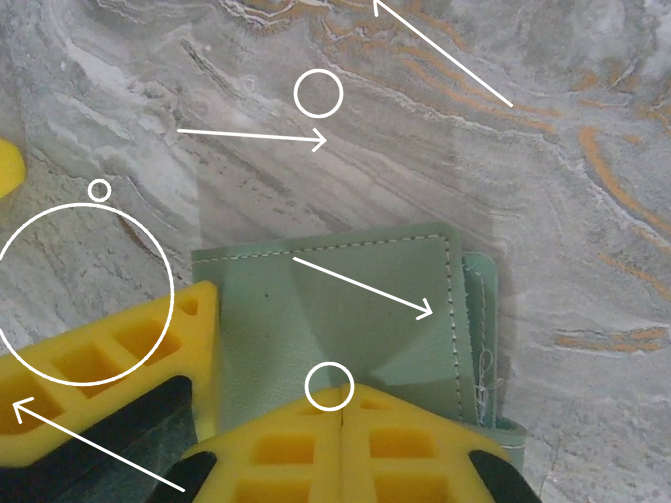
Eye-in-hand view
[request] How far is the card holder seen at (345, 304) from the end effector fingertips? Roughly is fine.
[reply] My estimate: 2 centimeters.
